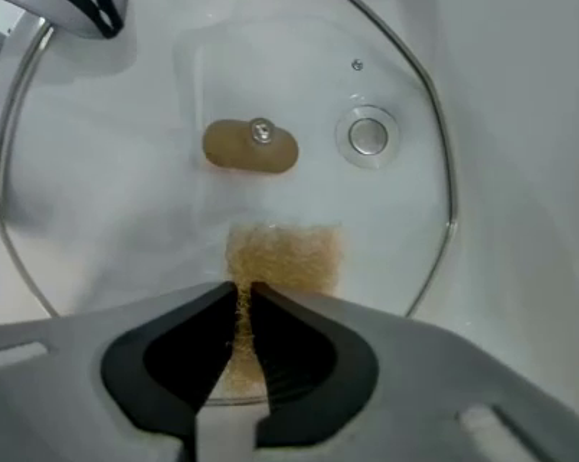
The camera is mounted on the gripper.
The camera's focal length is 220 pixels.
pixel (x=369, y=28) depth (from camera) - 6.3in
depth gap pixel (x=271, y=65) vs the wooden knob at (x=254, y=146) - 1.7in
depth of pixel (x=108, y=10) - 1.8in
the steel vent at (x=370, y=136) distance from viewpoint - 7.3in
depth reading for pixel (x=140, y=134) - 6.3in
pixel (x=324, y=192) distance to camera - 7.4in
depth of pixel (x=208, y=251) - 7.2in
